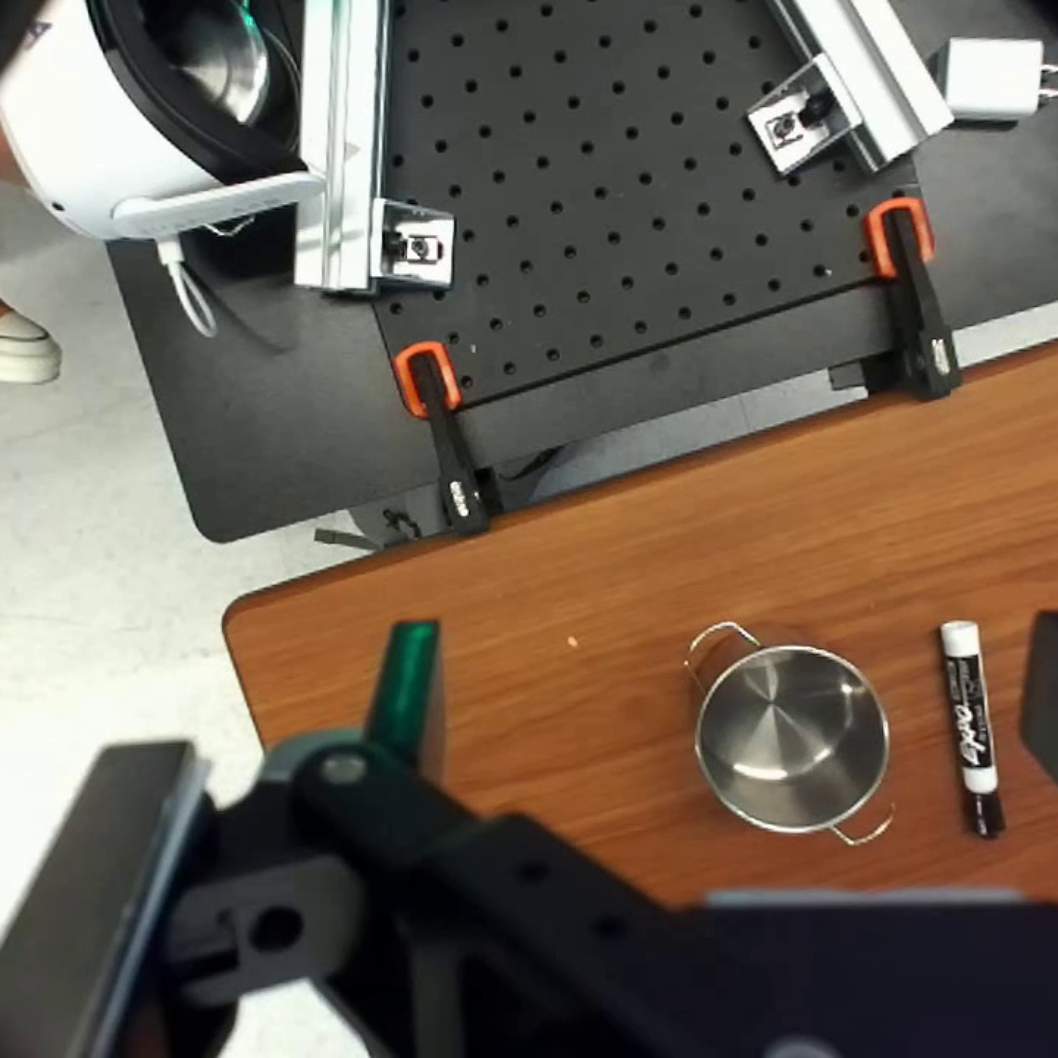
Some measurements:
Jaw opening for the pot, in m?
0.104
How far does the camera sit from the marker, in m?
0.606
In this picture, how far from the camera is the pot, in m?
0.617
